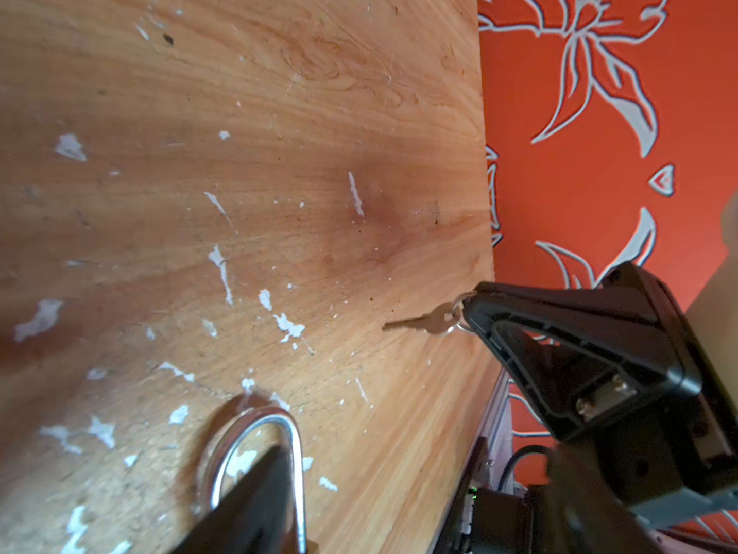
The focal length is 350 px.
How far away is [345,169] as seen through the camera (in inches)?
8.52

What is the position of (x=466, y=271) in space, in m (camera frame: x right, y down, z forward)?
(0.126, -0.007, 0.427)

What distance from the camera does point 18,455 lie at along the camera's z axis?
0.102 m

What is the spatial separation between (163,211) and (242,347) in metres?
0.058

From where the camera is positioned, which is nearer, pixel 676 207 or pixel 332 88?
pixel 332 88

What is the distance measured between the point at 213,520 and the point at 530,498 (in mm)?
394

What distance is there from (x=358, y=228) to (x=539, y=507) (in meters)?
0.332

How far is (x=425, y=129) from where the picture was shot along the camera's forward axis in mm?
321

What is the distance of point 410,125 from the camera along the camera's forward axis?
0.964 feet

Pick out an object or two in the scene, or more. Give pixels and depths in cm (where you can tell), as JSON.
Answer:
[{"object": "long steel shackle", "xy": [261, 432], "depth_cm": 16.5}, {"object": "small silver key", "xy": [418, 321]}]

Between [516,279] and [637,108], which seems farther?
[516,279]

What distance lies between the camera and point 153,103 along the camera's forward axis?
0.126 metres

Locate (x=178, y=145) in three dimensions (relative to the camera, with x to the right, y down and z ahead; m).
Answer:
(-0.067, -0.045, 0.133)

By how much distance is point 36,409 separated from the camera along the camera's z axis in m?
0.105

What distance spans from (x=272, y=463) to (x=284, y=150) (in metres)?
0.132

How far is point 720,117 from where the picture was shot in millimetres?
414

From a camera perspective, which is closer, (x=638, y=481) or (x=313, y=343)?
(x=638, y=481)

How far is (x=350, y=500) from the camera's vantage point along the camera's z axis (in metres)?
0.219
